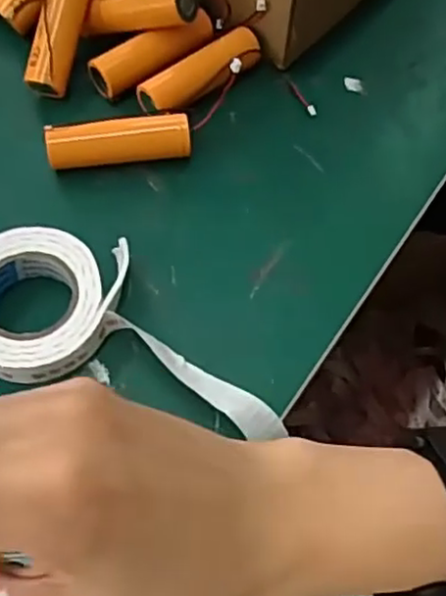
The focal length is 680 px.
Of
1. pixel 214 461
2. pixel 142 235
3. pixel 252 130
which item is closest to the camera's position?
pixel 214 461

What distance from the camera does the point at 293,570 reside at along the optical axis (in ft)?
0.594

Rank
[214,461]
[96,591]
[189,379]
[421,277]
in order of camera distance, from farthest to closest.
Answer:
[421,277]
[189,379]
[214,461]
[96,591]

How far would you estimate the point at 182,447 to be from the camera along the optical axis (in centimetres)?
17.3

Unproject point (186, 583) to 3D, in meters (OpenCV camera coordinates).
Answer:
(-0.009, 0.068, 0.161)

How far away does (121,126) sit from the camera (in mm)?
341

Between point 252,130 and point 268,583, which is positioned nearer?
point 268,583

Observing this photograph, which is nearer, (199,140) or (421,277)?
(199,140)

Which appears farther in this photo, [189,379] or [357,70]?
[357,70]

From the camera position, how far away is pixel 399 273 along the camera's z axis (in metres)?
0.997

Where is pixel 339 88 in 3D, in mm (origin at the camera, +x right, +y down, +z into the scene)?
(66, -119, 386)

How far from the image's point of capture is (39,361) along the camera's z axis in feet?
0.943

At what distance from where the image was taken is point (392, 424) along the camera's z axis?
34.76 inches

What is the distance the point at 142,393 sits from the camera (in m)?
0.304

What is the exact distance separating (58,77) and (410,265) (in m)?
0.732

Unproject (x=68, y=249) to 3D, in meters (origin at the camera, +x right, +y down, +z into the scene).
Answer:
(-0.070, -0.022, 0.310)

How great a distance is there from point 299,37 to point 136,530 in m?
0.298

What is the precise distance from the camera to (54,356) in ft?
0.948

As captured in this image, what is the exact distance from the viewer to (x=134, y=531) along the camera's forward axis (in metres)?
0.150

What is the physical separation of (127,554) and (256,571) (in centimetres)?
4.0

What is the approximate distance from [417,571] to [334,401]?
709 mm

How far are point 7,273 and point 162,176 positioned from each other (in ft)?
0.310
